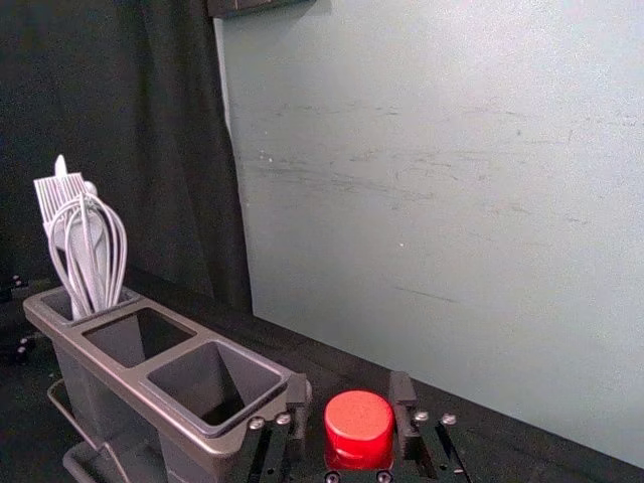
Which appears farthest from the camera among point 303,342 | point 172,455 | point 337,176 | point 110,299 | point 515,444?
point 337,176

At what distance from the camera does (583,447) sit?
0.348 m

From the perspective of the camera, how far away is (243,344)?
537mm

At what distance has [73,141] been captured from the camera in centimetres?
74.1

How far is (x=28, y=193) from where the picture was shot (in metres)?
0.727

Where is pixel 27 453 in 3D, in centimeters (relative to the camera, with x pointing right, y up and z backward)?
(-26.9, -19.3, -36.0)

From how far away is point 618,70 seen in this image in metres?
0.480

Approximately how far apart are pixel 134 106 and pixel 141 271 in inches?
12.98

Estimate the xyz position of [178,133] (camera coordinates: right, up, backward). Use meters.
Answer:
(-0.302, 0.231, -0.834)

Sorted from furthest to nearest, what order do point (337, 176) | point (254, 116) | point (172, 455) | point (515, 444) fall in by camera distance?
point (254, 116) > point (337, 176) > point (515, 444) > point (172, 455)

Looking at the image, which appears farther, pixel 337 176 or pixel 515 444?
pixel 337 176

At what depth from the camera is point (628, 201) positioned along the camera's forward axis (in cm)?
51.1

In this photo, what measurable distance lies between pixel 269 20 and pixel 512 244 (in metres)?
0.606

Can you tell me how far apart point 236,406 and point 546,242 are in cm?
53.6

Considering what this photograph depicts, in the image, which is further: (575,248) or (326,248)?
(326,248)

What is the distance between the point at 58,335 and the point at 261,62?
70.0cm

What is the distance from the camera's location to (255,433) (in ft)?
0.415

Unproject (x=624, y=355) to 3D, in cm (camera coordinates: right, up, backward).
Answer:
(44.2, -16.5, -57.3)

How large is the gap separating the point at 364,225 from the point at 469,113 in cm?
27.9

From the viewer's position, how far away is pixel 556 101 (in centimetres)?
52.8

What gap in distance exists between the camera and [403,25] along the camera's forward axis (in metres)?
0.616

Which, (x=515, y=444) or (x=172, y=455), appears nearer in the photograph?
(x=172, y=455)

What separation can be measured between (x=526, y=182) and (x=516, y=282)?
0.531 ft
